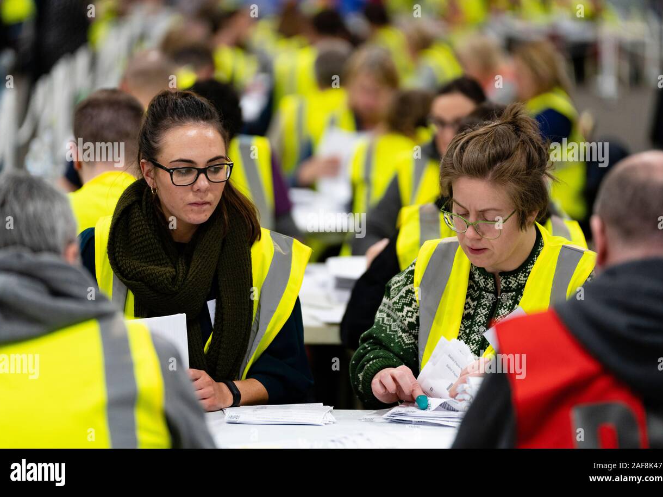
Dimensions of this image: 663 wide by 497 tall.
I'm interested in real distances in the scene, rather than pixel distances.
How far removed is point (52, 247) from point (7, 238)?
0.31 ft

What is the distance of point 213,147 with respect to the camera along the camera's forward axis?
6352 millimetres

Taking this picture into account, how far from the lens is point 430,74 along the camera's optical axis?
71.9ft

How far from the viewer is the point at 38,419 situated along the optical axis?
4.20m

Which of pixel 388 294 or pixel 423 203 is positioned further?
pixel 423 203

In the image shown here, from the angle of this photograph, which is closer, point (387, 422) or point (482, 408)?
point (482, 408)

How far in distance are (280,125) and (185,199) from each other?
35.2 ft

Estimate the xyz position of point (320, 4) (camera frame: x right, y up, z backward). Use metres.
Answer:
(-0.20, 4.30, -36.06)

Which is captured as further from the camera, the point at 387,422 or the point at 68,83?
the point at 68,83

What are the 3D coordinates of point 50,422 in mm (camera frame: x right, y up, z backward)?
(-575, -357, -4197)

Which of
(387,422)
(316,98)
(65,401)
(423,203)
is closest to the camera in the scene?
(65,401)

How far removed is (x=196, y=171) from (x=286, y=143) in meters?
10.4

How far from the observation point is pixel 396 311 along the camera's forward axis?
21.6 ft

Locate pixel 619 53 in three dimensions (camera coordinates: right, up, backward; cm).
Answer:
(497, 337, -3533)

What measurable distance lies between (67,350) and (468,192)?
2.11 m

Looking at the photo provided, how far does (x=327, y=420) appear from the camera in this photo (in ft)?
19.6

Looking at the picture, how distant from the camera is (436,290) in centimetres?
642

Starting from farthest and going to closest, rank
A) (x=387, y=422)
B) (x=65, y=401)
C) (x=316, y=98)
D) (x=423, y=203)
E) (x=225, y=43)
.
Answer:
(x=225, y=43)
(x=316, y=98)
(x=423, y=203)
(x=387, y=422)
(x=65, y=401)

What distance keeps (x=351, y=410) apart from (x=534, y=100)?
7.80 meters

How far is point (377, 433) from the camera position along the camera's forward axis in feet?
18.7

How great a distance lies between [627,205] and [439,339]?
2330mm

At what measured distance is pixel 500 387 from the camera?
4.16 metres
